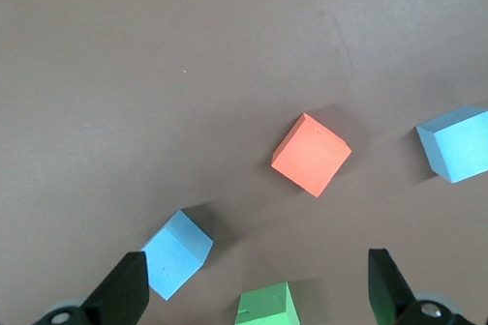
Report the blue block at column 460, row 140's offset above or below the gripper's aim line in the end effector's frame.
up 13 mm
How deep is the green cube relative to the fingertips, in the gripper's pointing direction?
roughly 222 mm
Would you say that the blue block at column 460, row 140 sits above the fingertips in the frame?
yes
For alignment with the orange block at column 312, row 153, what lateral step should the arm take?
right 43 mm
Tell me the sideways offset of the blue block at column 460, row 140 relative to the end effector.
right 195 mm
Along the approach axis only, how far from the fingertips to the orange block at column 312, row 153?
roughly 224 mm
